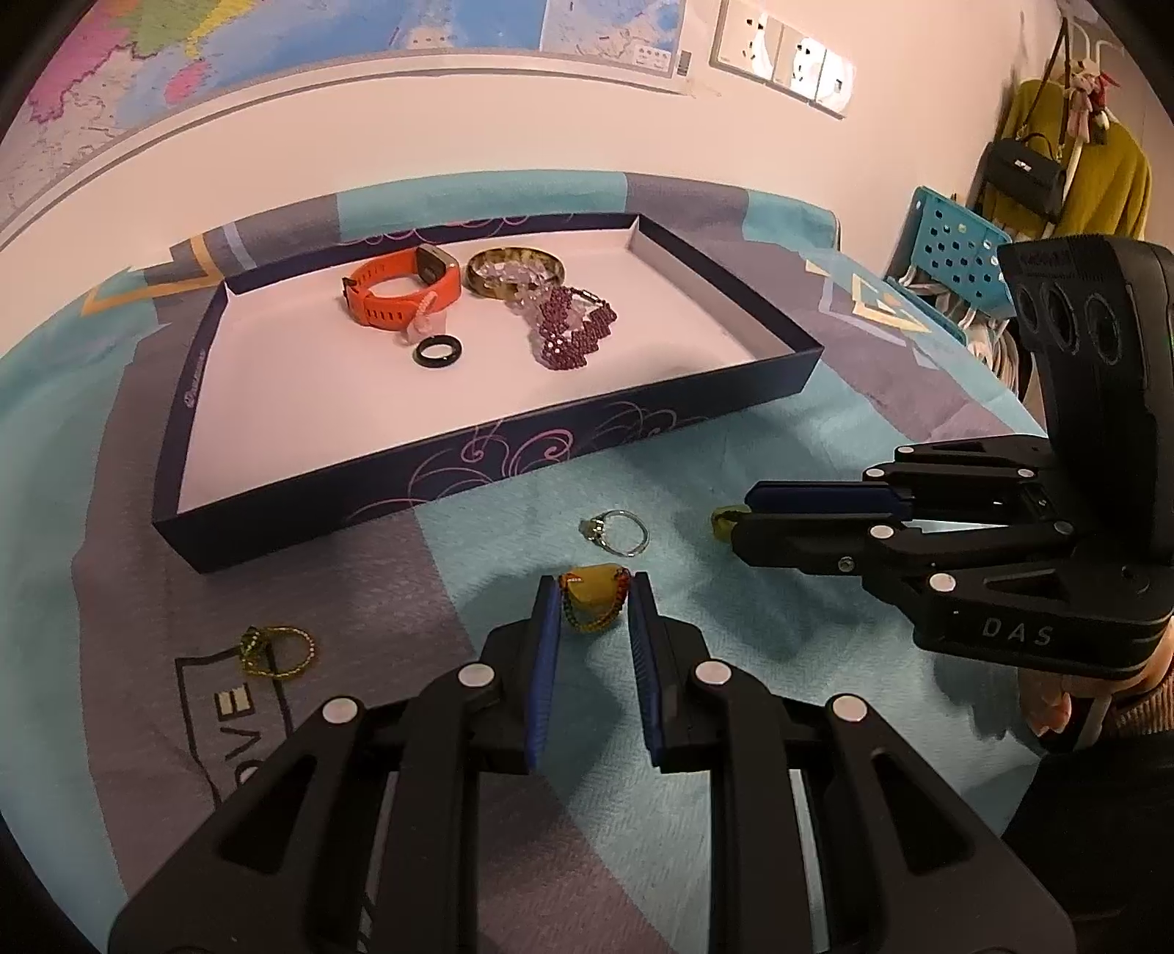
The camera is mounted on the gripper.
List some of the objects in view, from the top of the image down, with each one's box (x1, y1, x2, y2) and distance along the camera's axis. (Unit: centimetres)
orange smart band: [343, 244, 462, 331], 22.2 cm
brown patterned bangle: [466, 247, 565, 302], 23.4 cm
dark red beaded bracelet: [538, 286, 616, 370], 20.9 cm
silver ring: [580, 509, 649, 558], 15.4 cm
gold wire ring: [239, 626, 316, 680], 9.8 cm

